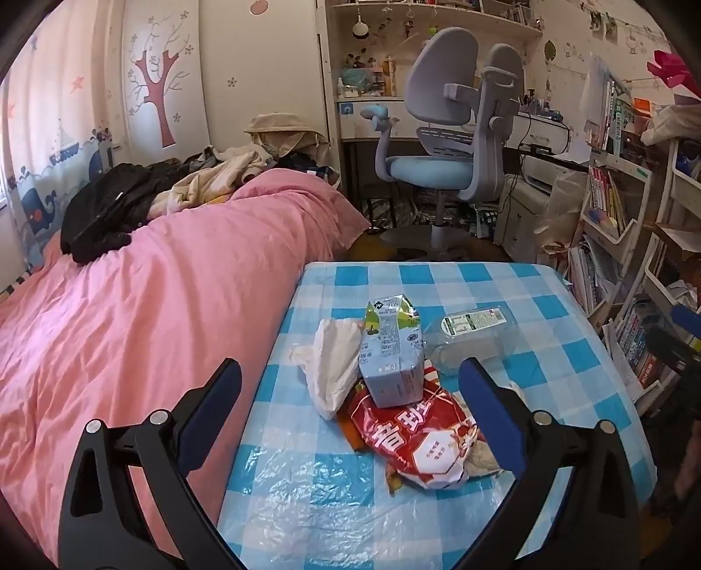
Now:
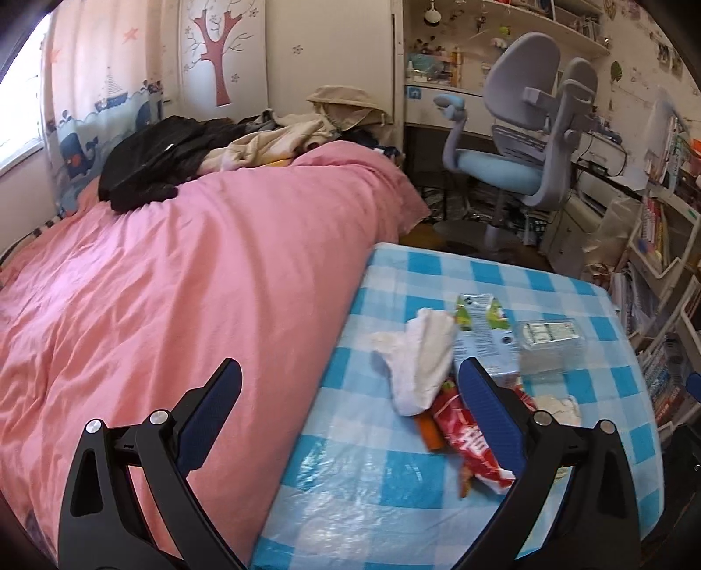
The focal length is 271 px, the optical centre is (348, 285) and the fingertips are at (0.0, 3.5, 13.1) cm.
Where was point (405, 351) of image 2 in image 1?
[313, 361]
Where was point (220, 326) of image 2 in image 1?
[164, 359]
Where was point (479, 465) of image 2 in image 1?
[396, 461]
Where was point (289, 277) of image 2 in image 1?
[220, 308]
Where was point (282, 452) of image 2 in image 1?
[224, 461]
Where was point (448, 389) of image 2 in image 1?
[360, 391]
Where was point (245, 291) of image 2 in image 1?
[183, 326]
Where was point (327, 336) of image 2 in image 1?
[256, 356]
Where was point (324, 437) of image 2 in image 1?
[259, 445]
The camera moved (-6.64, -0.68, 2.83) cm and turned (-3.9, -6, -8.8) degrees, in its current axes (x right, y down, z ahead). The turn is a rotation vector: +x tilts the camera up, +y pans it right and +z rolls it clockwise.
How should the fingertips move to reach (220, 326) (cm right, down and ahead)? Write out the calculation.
Match in image 1: (164, 359)
Lens distortion: too large to triangulate
Depth by eye ≈ 26.1 cm
Right of the camera ≈ -13.6 cm
Down from the camera ≈ 4.3 cm
From the fingertips = (right, down, depth) - fingertips = (-13.6, 4.3, 26.1) - (0.0, 3.5, 13.1) = (-13.6, 0.8, 13.0) cm
Between the fingers? no
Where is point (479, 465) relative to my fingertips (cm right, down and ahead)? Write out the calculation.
Match in image 1: (396, 461)
Lens distortion: too large to triangulate
Depth by eye ≈ 16.1 cm
Right of the camera ≈ 10.4 cm
Down from the camera ≈ 14.3 cm
From the fingertips = (right, down, depth) - fingertips = (10.4, 14.3, 16.1) - (0.0, 3.5, 13.1) = (10.4, 10.8, 3.0) cm
Between the fingers? no
